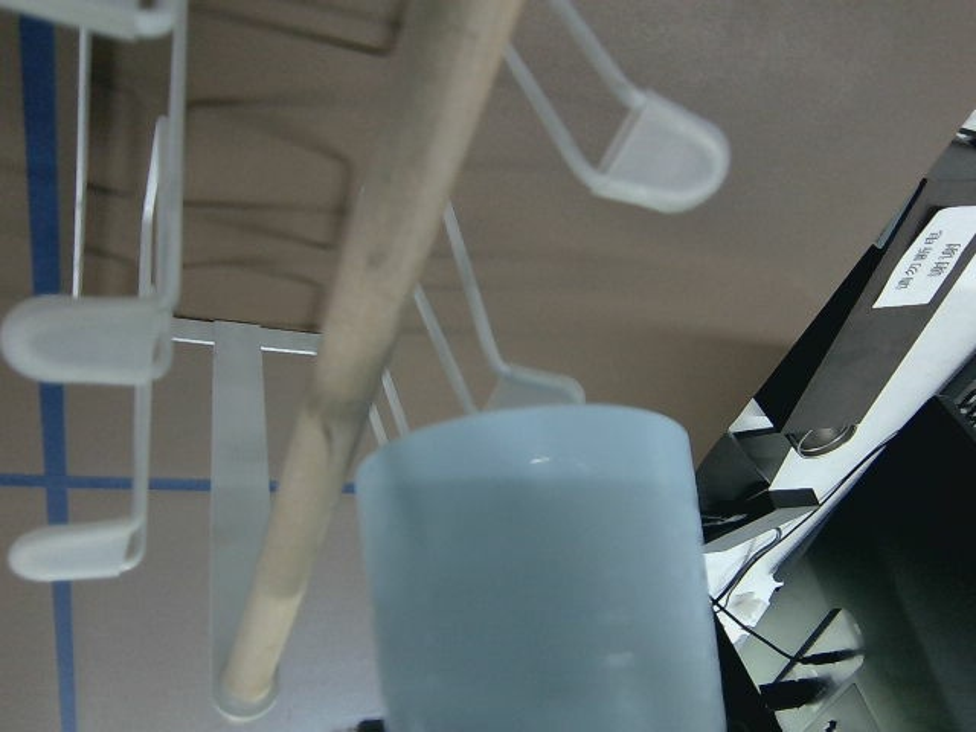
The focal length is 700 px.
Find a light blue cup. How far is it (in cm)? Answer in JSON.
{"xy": [534, 534], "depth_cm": 11.6}
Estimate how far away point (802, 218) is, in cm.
36.7
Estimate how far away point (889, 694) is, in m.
0.495
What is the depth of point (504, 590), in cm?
11.5
